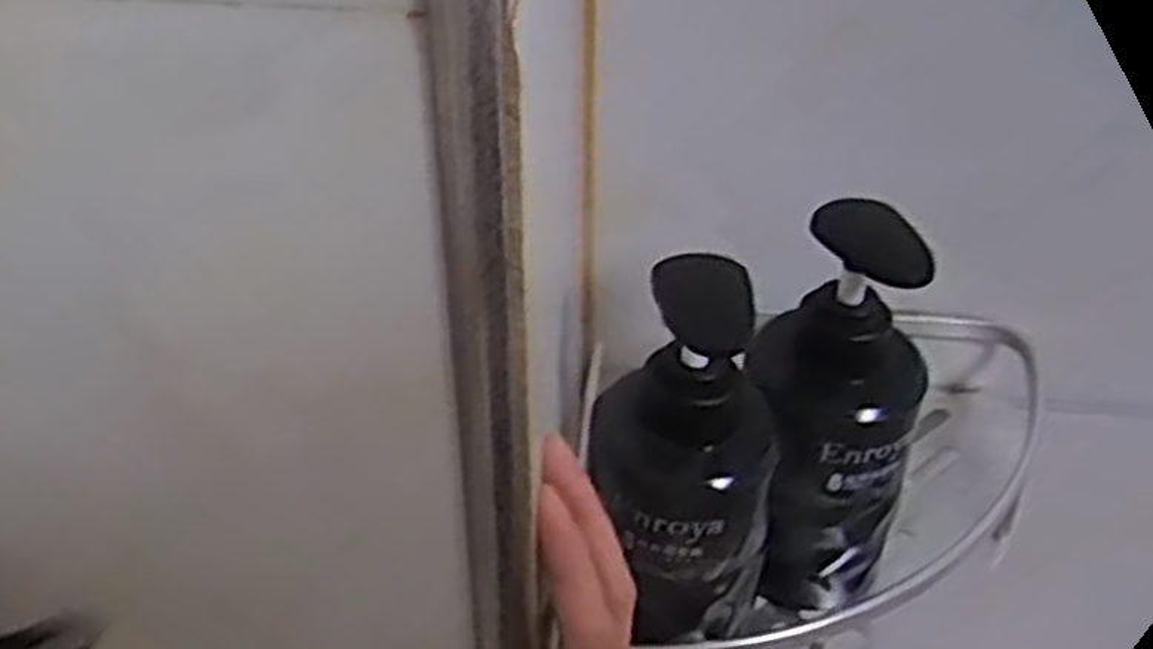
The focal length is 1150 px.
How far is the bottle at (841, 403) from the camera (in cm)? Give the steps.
Opposite edges: (852, 196), (823, 609)
Actual size ≈ 16.3 cm
Apparent size = sqrt((852 - 823)^2 + (609 - 196)^2) = 414 px
Distance = focal length * actual size / apparent size = 1150 * 16.3 / 414 = 45.3 cm
